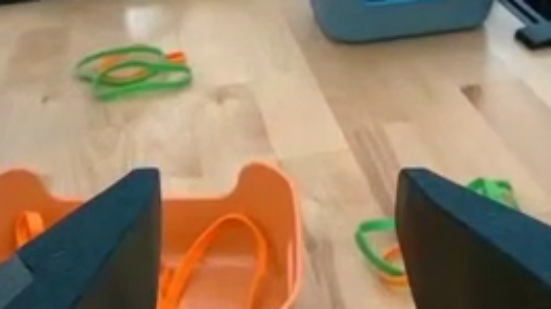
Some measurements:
delta depth the point at (x=11, y=74) vs the point at (x=312, y=251)? Reply in plain English.
Answer: The point at (x=11, y=74) sits 0.159 m further back.
delta depth the point at (x=539, y=103) vs the point at (x=259, y=257)? Reply in plain English.
Answer: The point at (x=539, y=103) sits 0.130 m further back.
delta depth the point at (x=364, y=44) vs the point at (x=184, y=140)? Reply in plain English.
Answer: The point at (x=364, y=44) sits 0.097 m further back.
Find out if the point at (x=435, y=38) is farther than 1 m from the camera
Write 1 for yes and 0 for no.
Answer: 0
What's the length of the vector from the point at (x=364, y=44) to the point at (x=539, y=103)? Reply in plain English.
Answer: ~0.139 m
